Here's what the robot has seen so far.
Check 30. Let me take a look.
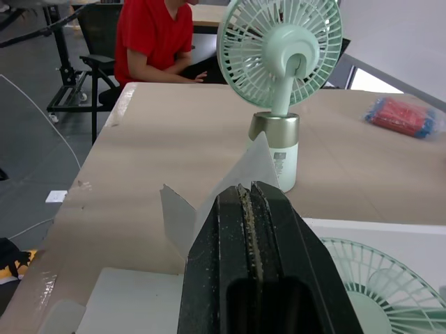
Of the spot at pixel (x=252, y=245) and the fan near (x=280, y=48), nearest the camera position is the spot at pixel (x=252, y=245).
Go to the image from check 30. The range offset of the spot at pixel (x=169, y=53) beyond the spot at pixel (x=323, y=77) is 0.84m.
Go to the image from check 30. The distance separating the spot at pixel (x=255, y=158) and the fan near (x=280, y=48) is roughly 0.18m.
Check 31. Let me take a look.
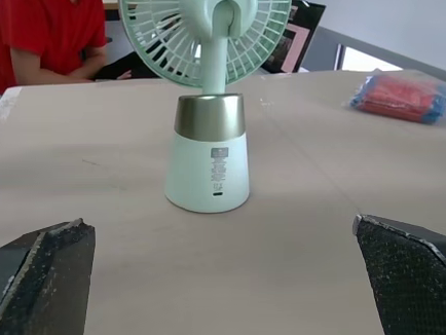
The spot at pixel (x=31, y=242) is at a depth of 0.07m.
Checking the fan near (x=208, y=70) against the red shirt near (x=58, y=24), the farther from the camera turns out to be the red shirt.
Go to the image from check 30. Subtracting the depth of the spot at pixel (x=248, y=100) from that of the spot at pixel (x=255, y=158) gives -0.18m.
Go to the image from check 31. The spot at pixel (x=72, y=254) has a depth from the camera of 0.08m.
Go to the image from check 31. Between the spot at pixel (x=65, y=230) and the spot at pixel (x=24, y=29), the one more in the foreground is the spot at pixel (x=65, y=230).
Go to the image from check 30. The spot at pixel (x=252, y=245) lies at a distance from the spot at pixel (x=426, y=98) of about 0.95m.
